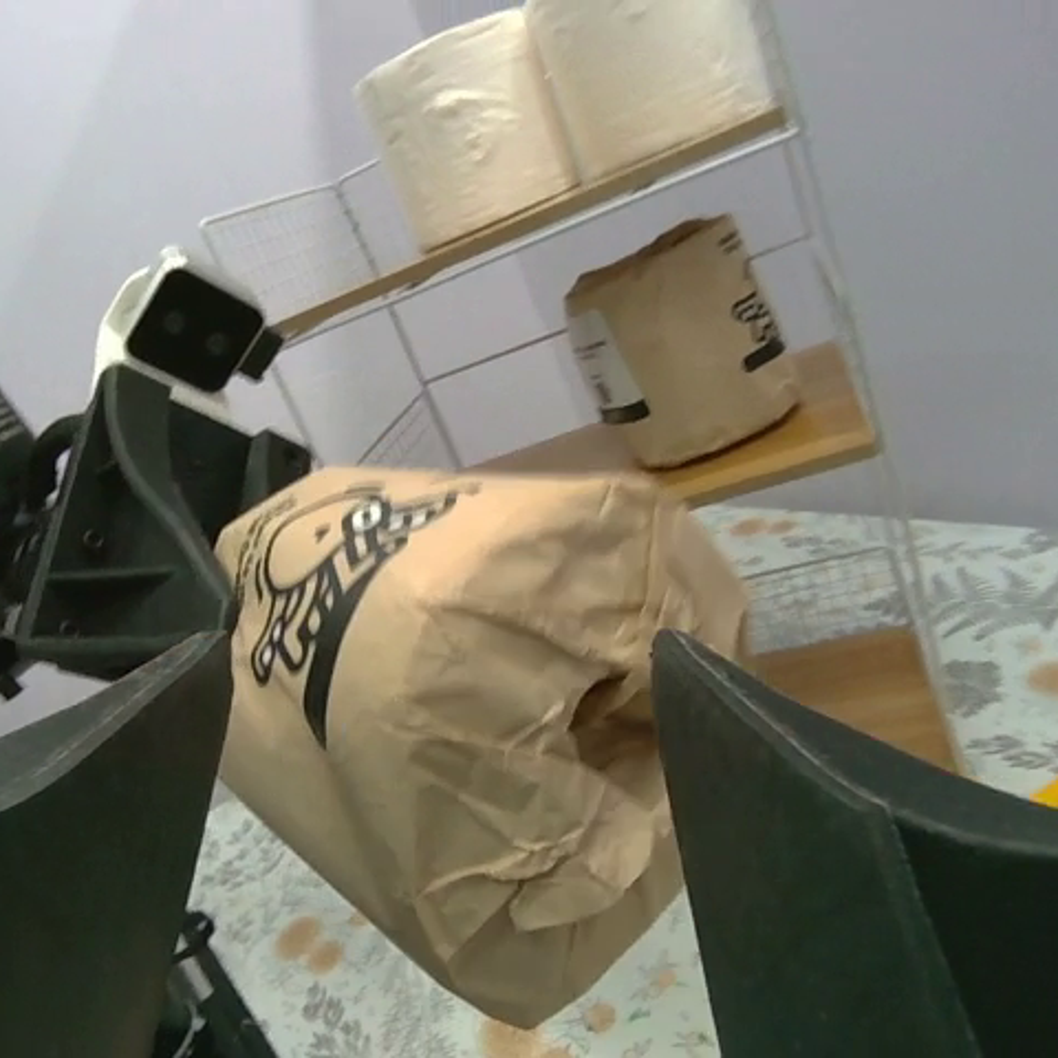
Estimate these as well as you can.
<question>Going from the printed tan roll located at (675, 331) to the tan-wrapped roll located at (439, 737), what are the camera-frame left/right, up/down and forward/back distances? Report lengths in inches.</question>
<answer>left: 4.8 inches, down: 5.7 inches, back: 12.0 inches</answer>
<question>if the fingers only open to 6.6 inches, is the printed tan roll located at (675, 331) too wide for them?</question>
<answer>no</answer>
